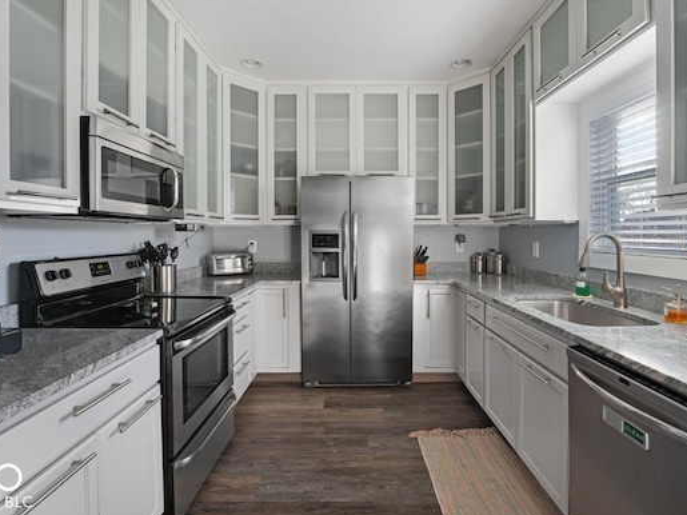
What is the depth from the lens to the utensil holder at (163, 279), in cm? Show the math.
Opposite edges: (163, 263), (163, 295)
Actual size across the line of sight ≈ 20.1 cm
Size in pixels = 295 - 263 = 32 px
Focal length ≈ 390 px
Distance = focal length · actual size / size in pixels = 390 · 20.1 / 32 = 245.0 cm
